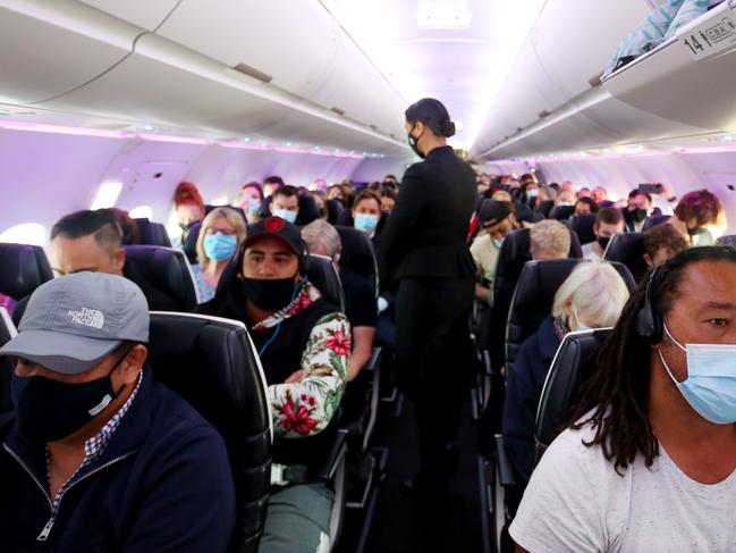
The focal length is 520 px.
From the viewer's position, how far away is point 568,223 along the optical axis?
6418 mm

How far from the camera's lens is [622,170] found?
11.4m

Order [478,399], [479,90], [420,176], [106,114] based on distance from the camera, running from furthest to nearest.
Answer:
[479,90] → [478,399] → [106,114] → [420,176]

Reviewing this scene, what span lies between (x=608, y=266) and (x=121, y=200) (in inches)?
244

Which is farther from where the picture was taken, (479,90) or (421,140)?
(479,90)

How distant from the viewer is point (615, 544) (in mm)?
1280

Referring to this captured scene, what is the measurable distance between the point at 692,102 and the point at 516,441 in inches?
67.9

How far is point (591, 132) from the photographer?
6.10 meters

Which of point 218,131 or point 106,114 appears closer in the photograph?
point 106,114

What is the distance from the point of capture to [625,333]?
57.2 inches

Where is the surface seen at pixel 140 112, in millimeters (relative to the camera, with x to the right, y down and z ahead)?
(-1683, -1205, 3836)

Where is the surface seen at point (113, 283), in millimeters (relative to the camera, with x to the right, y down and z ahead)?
(-744, 20, 1522)

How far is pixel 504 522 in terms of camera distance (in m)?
2.26

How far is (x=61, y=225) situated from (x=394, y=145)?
14.4m

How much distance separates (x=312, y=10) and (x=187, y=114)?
136 cm

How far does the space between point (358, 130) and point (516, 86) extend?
3731 millimetres

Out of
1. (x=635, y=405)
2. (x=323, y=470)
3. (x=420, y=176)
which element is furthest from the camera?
(x=420, y=176)

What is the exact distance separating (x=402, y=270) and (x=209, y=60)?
1890 mm

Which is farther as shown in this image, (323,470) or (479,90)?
(479,90)

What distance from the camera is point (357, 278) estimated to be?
343cm

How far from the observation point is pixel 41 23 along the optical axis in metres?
2.08

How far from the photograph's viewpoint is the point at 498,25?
5.18 meters

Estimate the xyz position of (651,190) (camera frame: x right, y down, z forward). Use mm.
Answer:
(5038, -1532, 9234)
